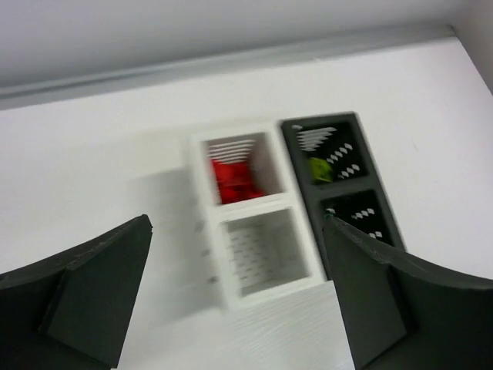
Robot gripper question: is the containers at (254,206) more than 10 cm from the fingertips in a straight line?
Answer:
Yes
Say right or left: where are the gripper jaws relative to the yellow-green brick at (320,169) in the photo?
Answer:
left
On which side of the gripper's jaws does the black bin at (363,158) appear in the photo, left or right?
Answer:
right
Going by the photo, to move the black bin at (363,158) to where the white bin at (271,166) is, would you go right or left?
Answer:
left
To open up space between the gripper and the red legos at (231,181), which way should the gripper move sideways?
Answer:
right
